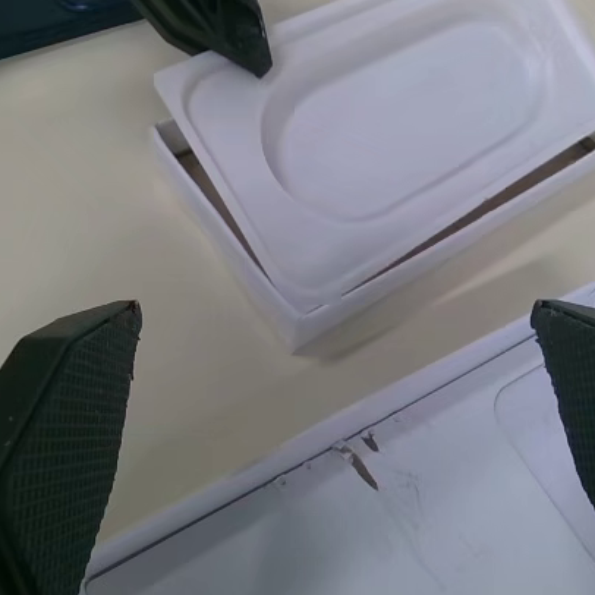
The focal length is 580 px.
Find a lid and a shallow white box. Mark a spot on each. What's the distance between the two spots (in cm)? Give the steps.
Lid: pixel (416, 94), depth ≈ 20.9 cm
Shallow white box: pixel (478, 534), depth ≈ 14.7 cm
Difference in the image plane ≈ 13.2 cm
Depth difference = 20.9 - 14.7 = 6.2 cm
Straight-line distance = √(difference in the image plane² + depth difference²) = √(13.2² + 6.2²) = 14.6 cm
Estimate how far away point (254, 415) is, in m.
0.16
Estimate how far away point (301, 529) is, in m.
0.14
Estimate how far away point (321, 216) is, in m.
0.19
